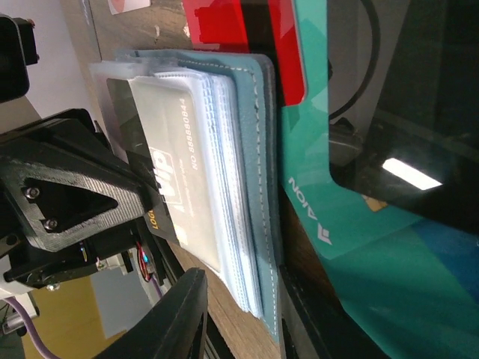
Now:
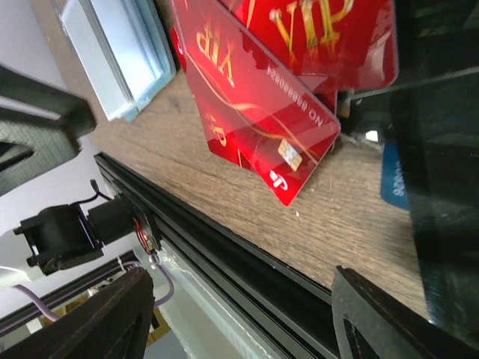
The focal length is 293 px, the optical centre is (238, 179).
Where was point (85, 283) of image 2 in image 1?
hidden
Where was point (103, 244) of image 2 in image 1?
[98, 259]
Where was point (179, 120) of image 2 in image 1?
[248, 315]
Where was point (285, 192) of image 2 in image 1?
out of view
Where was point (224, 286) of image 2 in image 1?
out of view
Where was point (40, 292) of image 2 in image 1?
hidden
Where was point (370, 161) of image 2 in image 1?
out of view
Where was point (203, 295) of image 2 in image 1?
out of view
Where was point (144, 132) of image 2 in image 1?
hidden
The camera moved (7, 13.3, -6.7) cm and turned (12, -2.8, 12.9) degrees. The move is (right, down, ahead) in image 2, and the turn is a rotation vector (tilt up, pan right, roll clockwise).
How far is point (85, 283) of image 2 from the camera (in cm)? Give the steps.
In image 1: hidden, so can't triangulate
Depth ≈ 76.1 cm
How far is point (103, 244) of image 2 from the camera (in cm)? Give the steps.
In image 1: (98, 259)
Lens distortion: small
Without the rotation = (98, 259) rotated by (-12, 2.8, -12.9) degrees = (133, 358)
Disparity in y = 358 − 244 = 114 px
Pixels from centre = 358 − 179 = 179 px
Depth = (focal length × move down − pixels from centre × move ahead) / disparity = (293 × 13.3 − 179 × (-6.7)) / 114 = (3896.9 − (-1199.3)) / 114 = 5096.2 / 114 = 44.7 cm
